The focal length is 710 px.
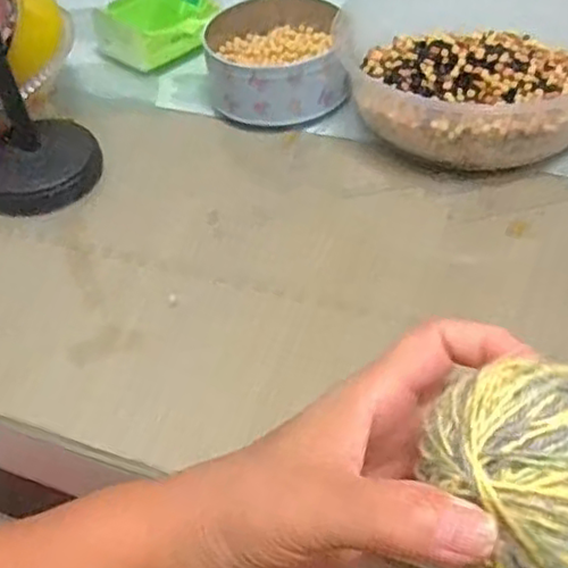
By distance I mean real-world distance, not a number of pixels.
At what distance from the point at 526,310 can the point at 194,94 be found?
382 millimetres

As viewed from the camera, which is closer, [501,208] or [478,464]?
[478,464]

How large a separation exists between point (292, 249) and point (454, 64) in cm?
23.7

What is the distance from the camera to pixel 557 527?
19.1 cm

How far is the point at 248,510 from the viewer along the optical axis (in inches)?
8.79

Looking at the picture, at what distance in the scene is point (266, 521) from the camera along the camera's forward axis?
0.714 ft

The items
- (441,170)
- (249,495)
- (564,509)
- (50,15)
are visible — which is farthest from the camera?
(50,15)

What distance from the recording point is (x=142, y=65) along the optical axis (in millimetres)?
700

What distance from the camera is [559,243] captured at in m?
0.52

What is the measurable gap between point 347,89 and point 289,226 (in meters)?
0.16

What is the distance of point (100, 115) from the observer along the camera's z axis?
0.67 meters

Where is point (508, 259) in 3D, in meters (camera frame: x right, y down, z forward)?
(0.161, -0.017, 0.512)

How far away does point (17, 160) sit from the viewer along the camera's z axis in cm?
60.5

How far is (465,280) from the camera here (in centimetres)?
50.4

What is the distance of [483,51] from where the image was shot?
0.63 metres

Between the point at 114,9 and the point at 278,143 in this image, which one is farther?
the point at 114,9

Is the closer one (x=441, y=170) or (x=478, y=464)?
(x=478, y=464)

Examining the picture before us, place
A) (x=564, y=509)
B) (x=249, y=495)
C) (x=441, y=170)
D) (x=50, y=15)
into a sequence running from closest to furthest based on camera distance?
(x=564, y=509) < (x=249, y=495) < (x=441, y=170) < (x=50, y=15)

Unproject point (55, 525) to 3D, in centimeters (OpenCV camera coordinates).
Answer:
(-8.5, 8.9, 25.4)

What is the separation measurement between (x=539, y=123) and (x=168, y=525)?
16.73 inches

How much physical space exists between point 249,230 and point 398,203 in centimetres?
11.9

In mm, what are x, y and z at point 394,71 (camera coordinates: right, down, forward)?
(96, -183, 629)

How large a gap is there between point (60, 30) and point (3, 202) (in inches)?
6.95
